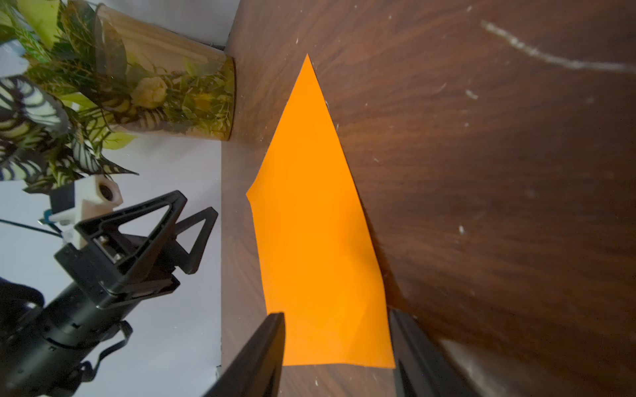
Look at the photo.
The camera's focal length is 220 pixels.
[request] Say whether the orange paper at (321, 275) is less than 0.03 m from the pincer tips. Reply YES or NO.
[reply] NO
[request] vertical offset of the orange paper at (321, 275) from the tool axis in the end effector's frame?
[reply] down by 0.022 m
